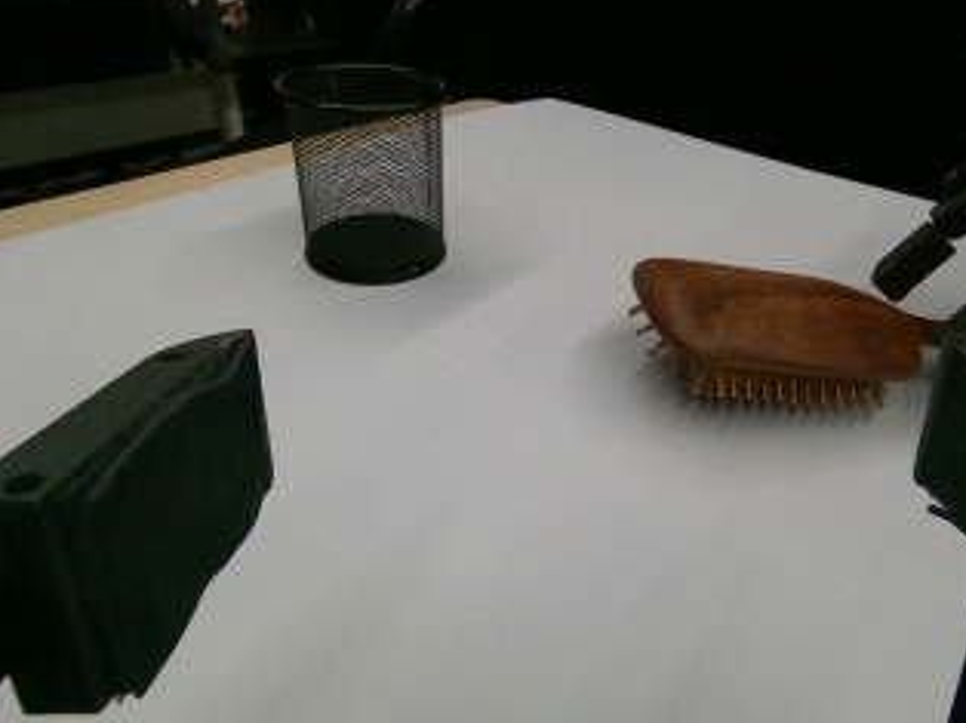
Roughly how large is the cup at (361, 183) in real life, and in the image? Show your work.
True span ≈ 12.5 cm
Edges: (361, 66), (361, 281)
Apparent span = 281 - 66 = 215 px
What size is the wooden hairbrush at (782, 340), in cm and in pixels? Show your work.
True span ≈ 12.4 cm
Edges: (649, 322), (921, 359)
Apparent span = sqrt((921 - 649)^2 + (359 - 322)^2) = 275 px
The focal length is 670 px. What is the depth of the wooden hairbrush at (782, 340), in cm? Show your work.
Depth = focal length * true span / apparent span = 670 * 12.4 / 275 = 30.2 cm
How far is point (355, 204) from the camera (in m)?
0.35
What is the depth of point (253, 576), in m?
0.22
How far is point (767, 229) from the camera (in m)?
0.48
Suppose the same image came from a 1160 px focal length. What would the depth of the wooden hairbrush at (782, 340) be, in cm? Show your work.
Depth = focal length * true span / apparent span = 1160 * 12.4 / 275 = 52.3 cm
